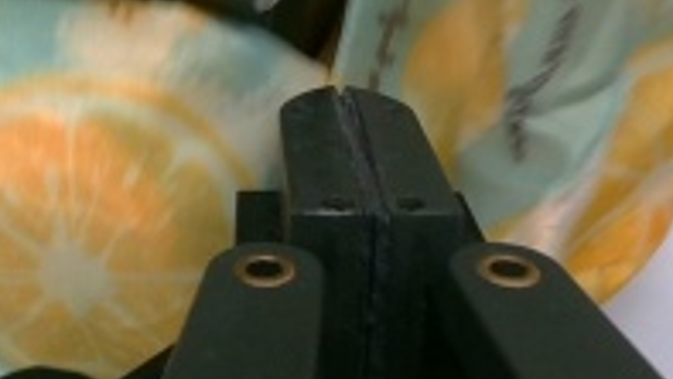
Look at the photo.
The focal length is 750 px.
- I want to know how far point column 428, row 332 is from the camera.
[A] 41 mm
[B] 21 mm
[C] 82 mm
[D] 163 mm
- [C] 82 mm
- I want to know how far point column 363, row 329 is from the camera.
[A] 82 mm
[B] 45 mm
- [A] 82 mm
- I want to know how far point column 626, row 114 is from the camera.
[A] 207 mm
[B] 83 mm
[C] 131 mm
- [C] 131 mm
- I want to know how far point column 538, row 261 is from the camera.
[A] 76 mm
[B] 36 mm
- [A] 76 mm
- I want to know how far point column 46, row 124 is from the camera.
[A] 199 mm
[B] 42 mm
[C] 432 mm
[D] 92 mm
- [D] 92 mm
